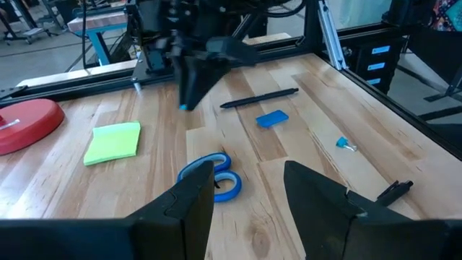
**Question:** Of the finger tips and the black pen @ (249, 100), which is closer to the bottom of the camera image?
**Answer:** the finger tips

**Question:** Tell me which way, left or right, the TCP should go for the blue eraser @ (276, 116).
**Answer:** right

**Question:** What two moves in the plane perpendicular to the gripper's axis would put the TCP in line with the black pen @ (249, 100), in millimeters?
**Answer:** right: 19 millimeters, down: 35 millimeters

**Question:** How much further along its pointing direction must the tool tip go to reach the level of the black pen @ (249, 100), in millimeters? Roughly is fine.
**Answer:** about 316 millimeters

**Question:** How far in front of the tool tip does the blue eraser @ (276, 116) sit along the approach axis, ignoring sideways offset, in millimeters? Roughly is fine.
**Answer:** about 265 millimeters

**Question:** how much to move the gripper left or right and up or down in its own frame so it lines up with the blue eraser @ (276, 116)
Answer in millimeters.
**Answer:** right: 60 millimeters, down: 50 millimeters

